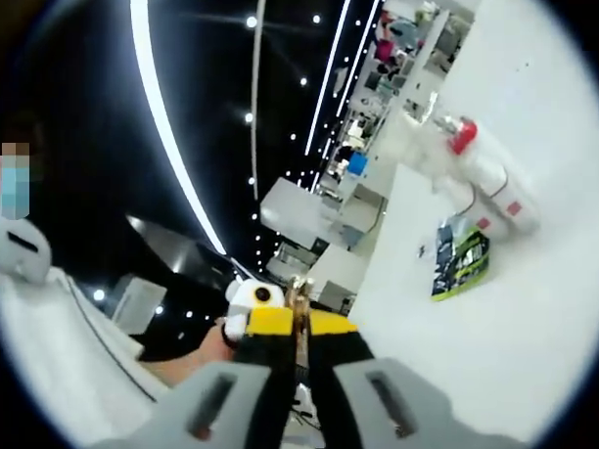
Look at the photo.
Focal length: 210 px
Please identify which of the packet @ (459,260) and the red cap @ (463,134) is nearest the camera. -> the red cap
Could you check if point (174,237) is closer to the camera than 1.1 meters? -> yep
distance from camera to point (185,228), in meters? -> 3.032 meters
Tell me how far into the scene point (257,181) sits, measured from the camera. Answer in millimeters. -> 4473 millimeters
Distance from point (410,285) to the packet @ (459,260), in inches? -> 5.0 inches
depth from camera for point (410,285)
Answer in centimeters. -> 33.3 centimeters
